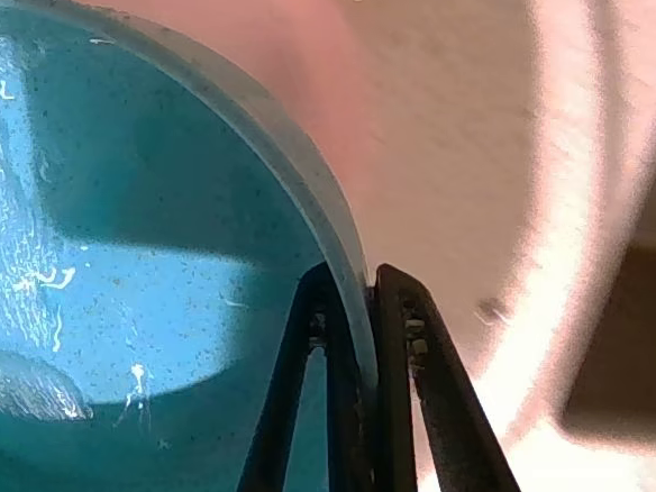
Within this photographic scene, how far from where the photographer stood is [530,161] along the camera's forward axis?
0.26 metres

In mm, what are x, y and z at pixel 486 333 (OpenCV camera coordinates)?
(61, 34, 284)

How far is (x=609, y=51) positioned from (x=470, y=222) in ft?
0.23

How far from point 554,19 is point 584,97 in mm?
28

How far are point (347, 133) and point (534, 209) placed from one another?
7.4 cm

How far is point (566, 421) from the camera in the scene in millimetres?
309

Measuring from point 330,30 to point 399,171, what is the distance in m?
0.05

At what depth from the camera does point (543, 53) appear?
0.814 ft

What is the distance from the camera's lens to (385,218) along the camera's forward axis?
0.853 ft

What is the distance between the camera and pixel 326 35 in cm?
23.4

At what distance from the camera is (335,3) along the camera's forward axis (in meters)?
0.23

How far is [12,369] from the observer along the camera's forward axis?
176 millimetres

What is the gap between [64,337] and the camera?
17.5cm

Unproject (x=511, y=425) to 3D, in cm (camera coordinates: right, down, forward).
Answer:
(7.6, 7.4, 30.3)

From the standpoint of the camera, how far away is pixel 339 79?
9.44 inches

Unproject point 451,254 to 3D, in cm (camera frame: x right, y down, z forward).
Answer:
(4.4, 0.3, 26.9)
